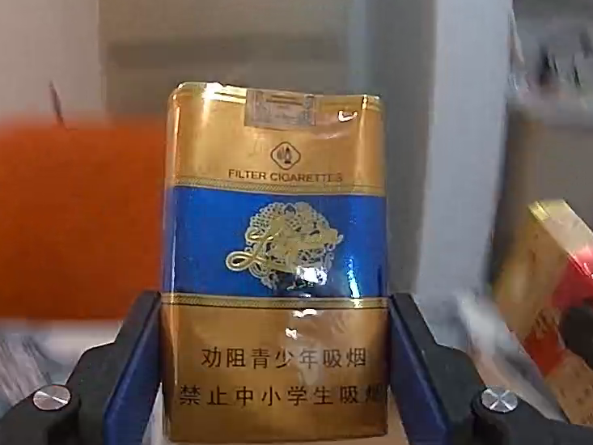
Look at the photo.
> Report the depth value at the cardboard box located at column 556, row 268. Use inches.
approx. 6.8 in
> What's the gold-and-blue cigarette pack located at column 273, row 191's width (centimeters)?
approx. 5.1 cm
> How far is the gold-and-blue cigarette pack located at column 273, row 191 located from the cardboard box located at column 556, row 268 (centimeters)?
approx. 13.1 cm
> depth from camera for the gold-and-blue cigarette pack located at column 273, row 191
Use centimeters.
approx. 11.5 cm
